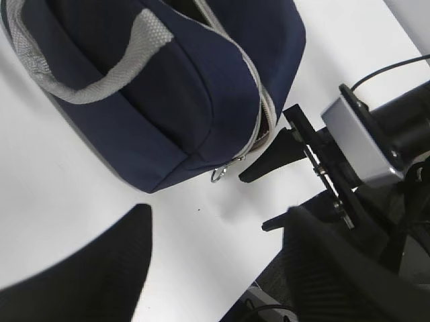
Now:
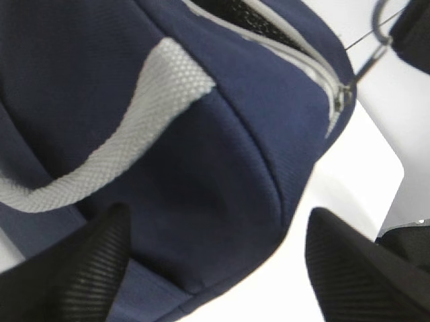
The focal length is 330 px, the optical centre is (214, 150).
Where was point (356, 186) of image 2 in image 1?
[373, 101]
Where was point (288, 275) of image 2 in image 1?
[291, 171]
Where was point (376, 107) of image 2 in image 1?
[411, 22]
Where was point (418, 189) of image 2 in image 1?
out of view
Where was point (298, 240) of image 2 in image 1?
hidden
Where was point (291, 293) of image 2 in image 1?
[293, 185]
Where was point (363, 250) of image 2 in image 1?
on the gripper
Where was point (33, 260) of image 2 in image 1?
on the gripper
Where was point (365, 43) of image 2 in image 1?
out of view
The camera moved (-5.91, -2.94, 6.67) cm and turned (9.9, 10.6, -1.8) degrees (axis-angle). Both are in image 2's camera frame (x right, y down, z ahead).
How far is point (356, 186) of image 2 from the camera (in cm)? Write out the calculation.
In image 1: (373, 101)
Lens distortion: small
Without the rotation = (373, 101) rotated by (-9.9, -10.6, 1.8) degrees = (303, 164)
Shift in x = 303 − 356 = -53 px
Pixels from centre = 303 − 214 = 89 px
Depth = (focal length × move right − pixels from centre × move ahead) ÷ shift = (330 × (-5.91) − 89 × 6.67) ÷ (-53) = (-1950.3 − 593.63) ÷ (-53) = -2543.93 ÷ (-53) = 48.0 cm
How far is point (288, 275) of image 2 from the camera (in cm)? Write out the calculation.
In image 1: (291, 171)
Lens distortion: small
Without the rotation = (291, 171) rotated by (-9.9, -10.6, 1.8) degrees = (228, 230)
Shift in x = 228 − 288 = -60 px
Pixels from centre = 228 − 214 = 14 px
Depth = (focal length × move right − pixels from centre × move ahead) ÷ shift = (330 × (-5.91) − 14 × 6.67) ÷ (-60) = (-1950.3 − 93.38) ÷ (-60) = -2043.68 ÷ (-60) = 34.1 cm
